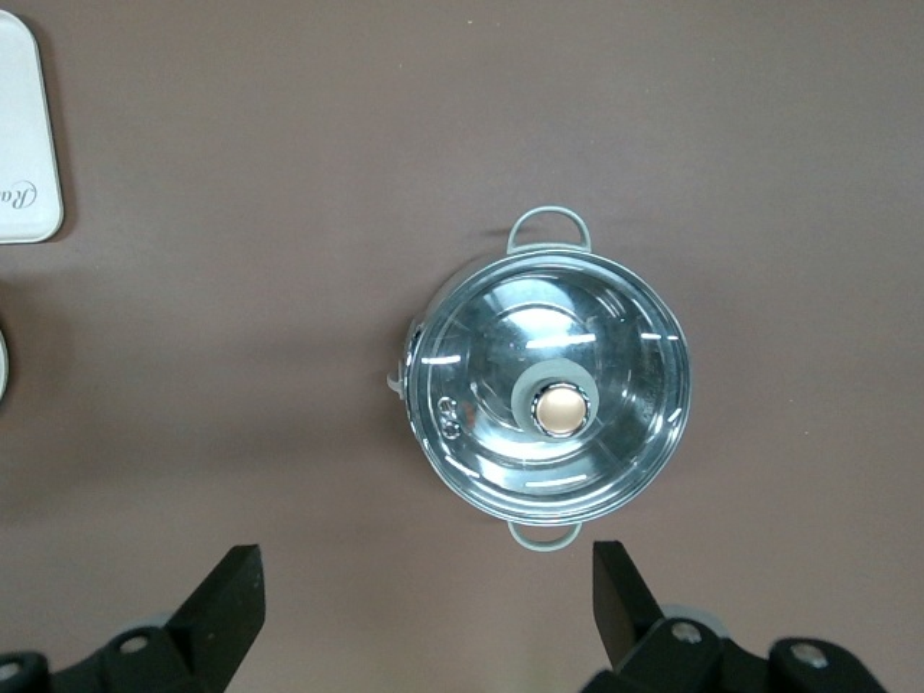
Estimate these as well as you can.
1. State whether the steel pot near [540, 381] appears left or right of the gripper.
right
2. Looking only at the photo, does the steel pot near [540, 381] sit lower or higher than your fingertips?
higher
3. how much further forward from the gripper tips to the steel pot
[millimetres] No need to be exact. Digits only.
271
